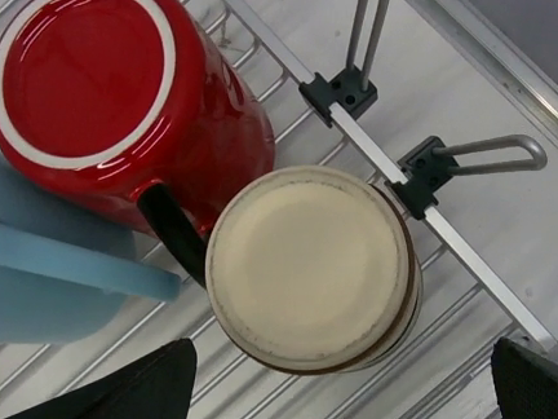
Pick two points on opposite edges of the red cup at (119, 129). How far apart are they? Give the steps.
True span ~ 7.5 cm
Opposite edges: (76, 202), (189, 16)
Span in pixels = sqrt((189 - 76)**2 + (202 - 16)**2) = 218 px
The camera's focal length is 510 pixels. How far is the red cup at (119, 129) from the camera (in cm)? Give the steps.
Depth = focal length * true span / span in pixels = 510 * 7.5 / 218 = 17.5 cm
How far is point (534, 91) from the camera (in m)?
0.294
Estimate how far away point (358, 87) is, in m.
0.237
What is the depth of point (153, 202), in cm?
17.7
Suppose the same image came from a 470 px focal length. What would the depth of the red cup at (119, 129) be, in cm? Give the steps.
Depth = focal length * true span / span in pixels = 470 * 7.5 / 218 = 16.2 cm
